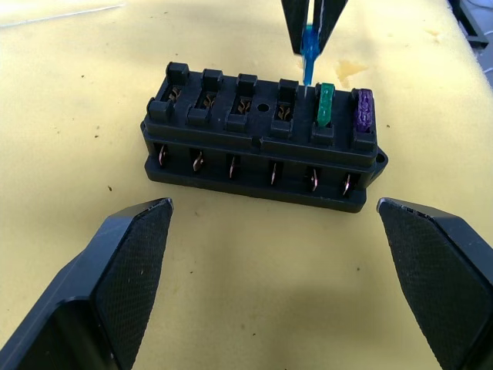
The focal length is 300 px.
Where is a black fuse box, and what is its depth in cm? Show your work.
Location: (262, 146)
Endpoints: (143, 119), (385, 154)
Apparent span = √((385 − 143)² + (154 − 119)²) = 245 px
Real span ≈ 10.2 cm
Distance from the camera = focal length × real span / apparent span = 300 × 10.2 / 245 = 12.5 cm
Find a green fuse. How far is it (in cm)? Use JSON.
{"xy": [325, 104], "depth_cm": 11.7}
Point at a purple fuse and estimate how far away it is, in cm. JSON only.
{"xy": [364, 109], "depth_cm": 11.8}
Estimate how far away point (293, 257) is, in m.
0.115
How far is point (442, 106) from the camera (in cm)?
16.1
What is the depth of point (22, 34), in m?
0.194
